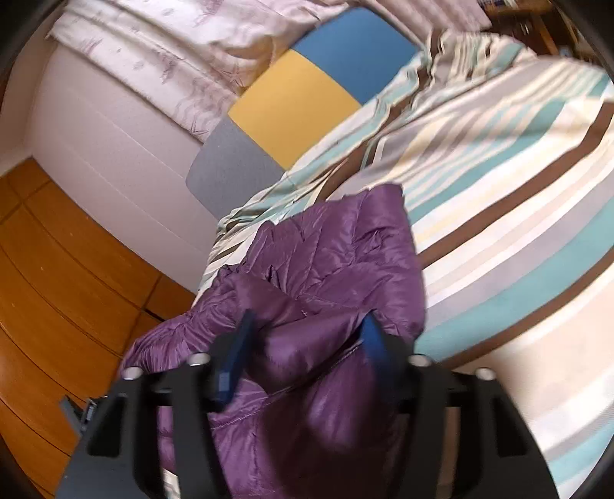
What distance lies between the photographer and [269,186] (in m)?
0.907

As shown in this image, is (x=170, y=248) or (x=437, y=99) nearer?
(x=437, y=99)

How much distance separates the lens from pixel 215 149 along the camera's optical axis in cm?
87.6

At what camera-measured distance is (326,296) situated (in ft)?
0.634

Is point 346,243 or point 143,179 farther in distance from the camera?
point 143,179

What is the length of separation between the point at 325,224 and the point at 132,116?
4.801 ft

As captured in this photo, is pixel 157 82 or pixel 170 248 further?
pixel 170 248

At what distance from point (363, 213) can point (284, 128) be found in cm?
74.6

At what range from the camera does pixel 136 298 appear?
1.321 meters

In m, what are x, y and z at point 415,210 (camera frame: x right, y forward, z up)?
(0.100, 0.199, 0.043)

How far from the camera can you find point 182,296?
1.662 metres

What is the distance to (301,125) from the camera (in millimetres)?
786

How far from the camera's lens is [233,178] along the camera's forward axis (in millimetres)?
915

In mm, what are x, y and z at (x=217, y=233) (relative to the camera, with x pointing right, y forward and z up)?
(-408, 1019, 104)

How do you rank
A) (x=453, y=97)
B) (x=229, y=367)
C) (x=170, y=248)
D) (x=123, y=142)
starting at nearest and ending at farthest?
1. (x=229, y=367)
2. (x=453, y=97)
3. (x=123, y=142)
4. (x=170, y=248)

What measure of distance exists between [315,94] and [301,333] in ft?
2.886

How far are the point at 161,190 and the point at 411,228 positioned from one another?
4.969 feet

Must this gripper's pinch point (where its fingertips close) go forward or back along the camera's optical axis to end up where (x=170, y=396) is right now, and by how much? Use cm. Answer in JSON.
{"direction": "back", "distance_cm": 7.0}

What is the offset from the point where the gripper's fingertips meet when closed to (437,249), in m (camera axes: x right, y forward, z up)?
(0.096, 0.029, 0.042)

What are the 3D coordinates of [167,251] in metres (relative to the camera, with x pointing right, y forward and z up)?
(-1.050, 1.549, 0.034)

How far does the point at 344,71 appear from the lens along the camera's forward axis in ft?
2.200

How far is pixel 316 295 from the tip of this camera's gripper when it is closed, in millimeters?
73

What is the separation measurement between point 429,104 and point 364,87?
598mm

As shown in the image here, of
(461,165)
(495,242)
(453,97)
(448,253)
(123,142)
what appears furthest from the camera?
(123,142)

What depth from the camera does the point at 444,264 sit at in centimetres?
14.6

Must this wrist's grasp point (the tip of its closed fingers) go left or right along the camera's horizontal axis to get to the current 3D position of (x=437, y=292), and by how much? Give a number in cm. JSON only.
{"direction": "right", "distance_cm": 8.5}

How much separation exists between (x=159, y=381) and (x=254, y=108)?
0.960 meters
